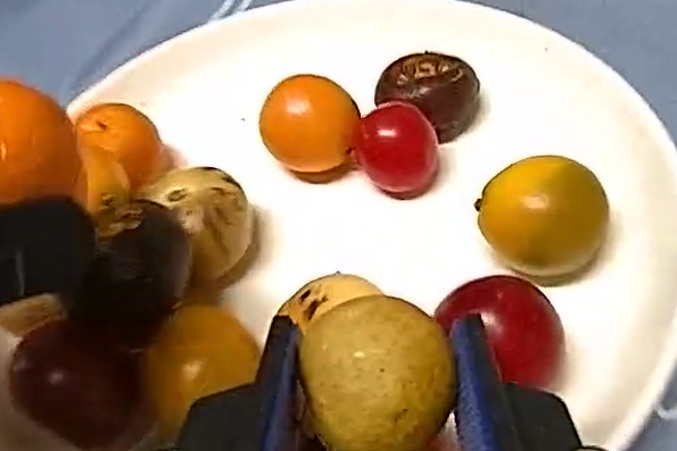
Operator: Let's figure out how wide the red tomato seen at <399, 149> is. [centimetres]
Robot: about 2.9 centimetres
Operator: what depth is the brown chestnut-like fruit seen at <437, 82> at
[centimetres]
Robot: about 26.9 centimetres
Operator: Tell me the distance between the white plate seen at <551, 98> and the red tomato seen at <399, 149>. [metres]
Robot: about 0.065 metres
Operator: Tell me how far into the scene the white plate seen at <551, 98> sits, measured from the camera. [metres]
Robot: about 0.265 metres
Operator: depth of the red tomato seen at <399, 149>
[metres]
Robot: about 0.247 metres
